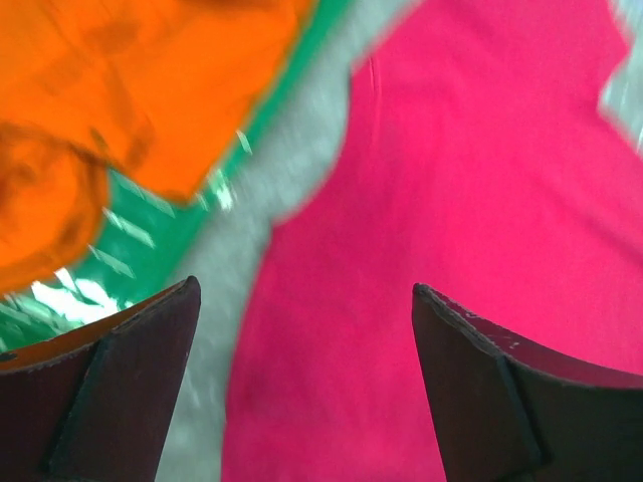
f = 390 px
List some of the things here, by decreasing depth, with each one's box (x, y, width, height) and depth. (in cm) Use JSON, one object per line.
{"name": "pink cloth", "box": [222, 0, 421, 482], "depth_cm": 37.5}
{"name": "green plastic tray", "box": [0, 0, 354, 352], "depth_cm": 28.1}
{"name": "orange cloth", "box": [0, 0, 316, 293], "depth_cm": 27.3}

